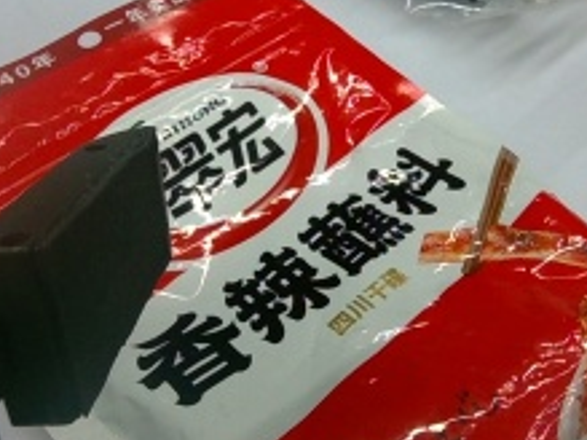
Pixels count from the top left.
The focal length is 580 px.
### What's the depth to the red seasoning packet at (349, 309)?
15.3 centimetres

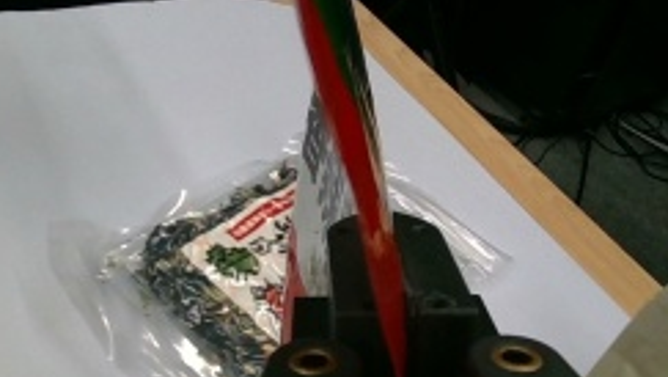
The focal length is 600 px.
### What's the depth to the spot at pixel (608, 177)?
173.0 centimetres

